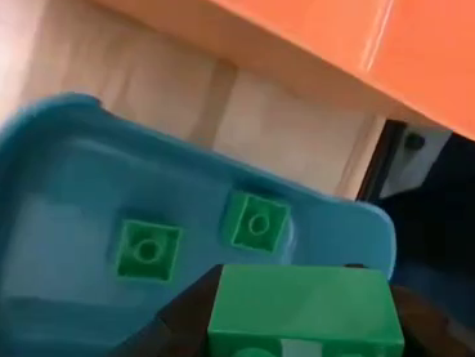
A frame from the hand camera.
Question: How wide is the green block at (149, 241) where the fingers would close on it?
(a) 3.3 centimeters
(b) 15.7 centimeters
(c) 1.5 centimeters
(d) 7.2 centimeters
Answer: a

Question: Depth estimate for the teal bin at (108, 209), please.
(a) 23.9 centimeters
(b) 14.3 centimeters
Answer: a

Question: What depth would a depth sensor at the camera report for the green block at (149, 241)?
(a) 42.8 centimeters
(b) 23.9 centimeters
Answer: b

